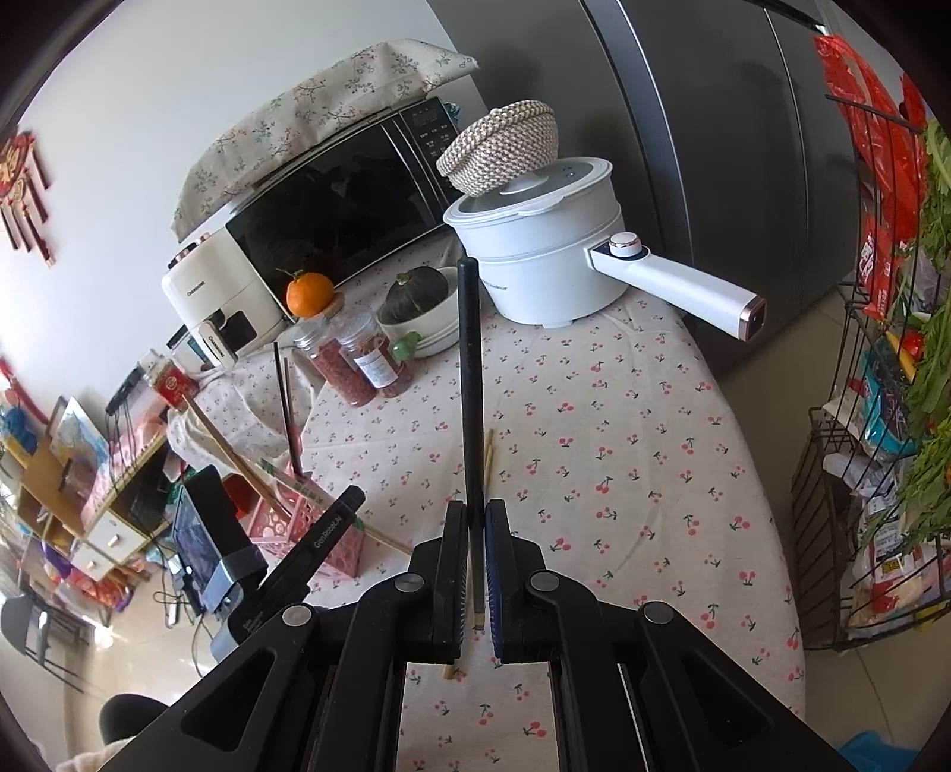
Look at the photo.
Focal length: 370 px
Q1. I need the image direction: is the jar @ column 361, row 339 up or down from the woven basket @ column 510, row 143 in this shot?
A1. down

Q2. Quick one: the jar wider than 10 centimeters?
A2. no

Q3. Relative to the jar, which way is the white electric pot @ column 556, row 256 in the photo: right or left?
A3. right

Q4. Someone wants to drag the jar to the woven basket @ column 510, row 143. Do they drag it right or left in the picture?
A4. right

